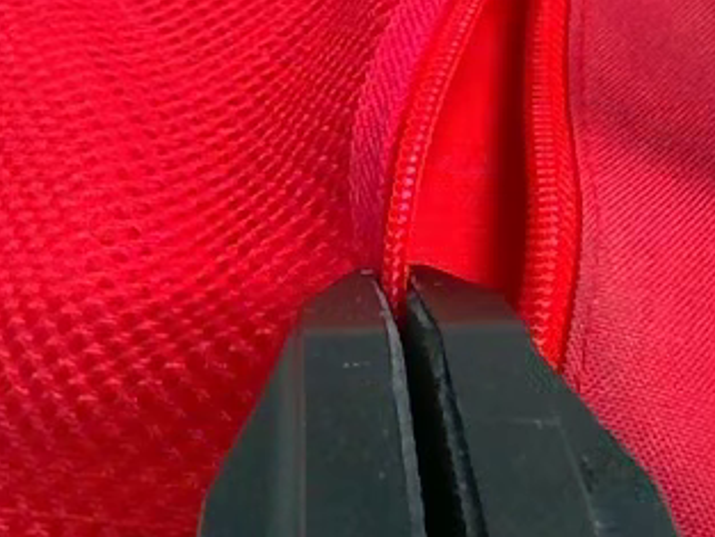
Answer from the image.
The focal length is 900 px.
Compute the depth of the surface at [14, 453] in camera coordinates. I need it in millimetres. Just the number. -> 111
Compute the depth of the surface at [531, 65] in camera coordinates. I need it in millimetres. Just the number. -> 120
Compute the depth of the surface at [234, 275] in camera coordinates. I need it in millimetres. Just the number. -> 117
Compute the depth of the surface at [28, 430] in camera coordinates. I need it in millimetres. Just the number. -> 112
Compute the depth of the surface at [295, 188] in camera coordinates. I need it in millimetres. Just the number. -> 122
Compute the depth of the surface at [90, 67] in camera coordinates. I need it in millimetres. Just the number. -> 141
